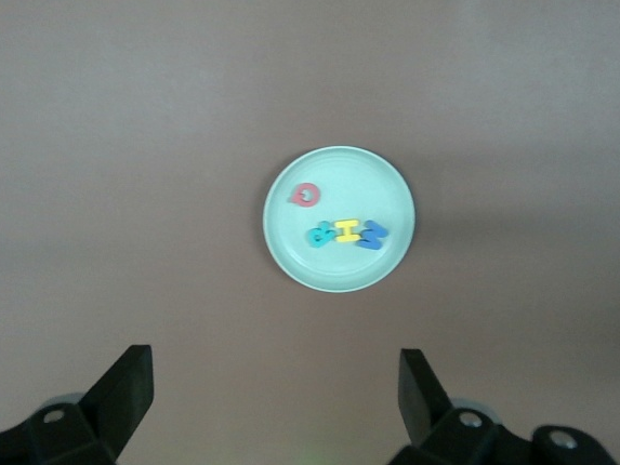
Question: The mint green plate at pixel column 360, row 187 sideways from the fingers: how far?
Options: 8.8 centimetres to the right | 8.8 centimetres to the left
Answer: 8.8 centimetres to the right

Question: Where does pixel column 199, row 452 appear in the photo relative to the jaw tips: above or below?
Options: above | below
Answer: below

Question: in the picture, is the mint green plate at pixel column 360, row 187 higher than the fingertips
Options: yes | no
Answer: yes

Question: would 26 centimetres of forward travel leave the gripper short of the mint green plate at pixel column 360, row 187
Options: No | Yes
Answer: Yes

